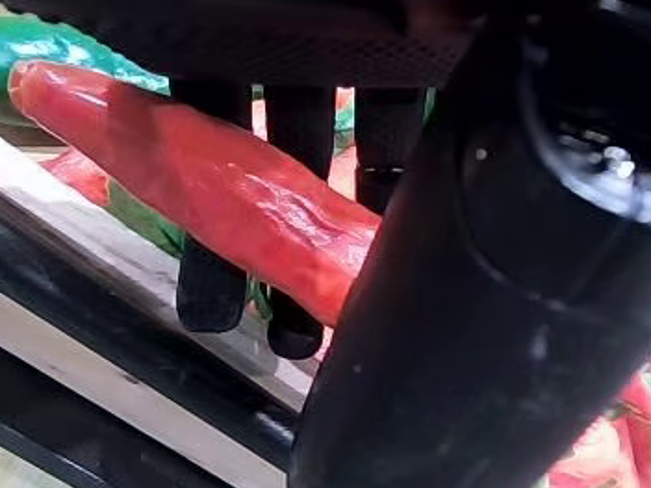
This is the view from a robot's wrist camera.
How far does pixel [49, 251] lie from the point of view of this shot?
I'd estimate 14.7 cm.
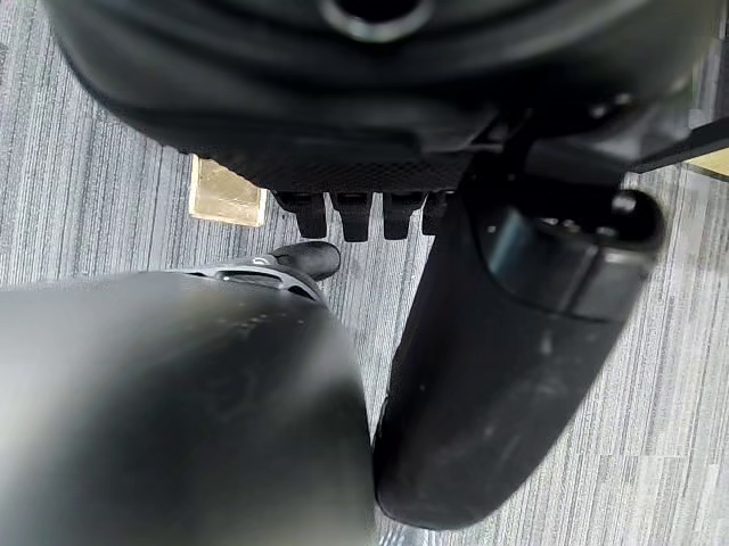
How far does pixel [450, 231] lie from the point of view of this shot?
I'd estimate 5.4 cm.
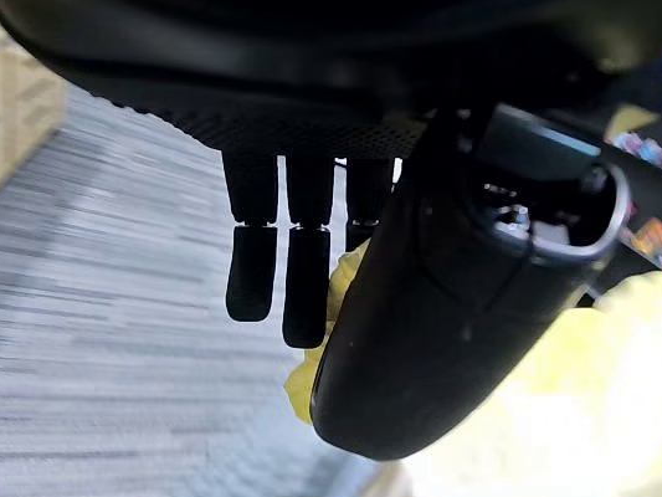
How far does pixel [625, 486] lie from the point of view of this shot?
I'd estimate 13.2 cm.
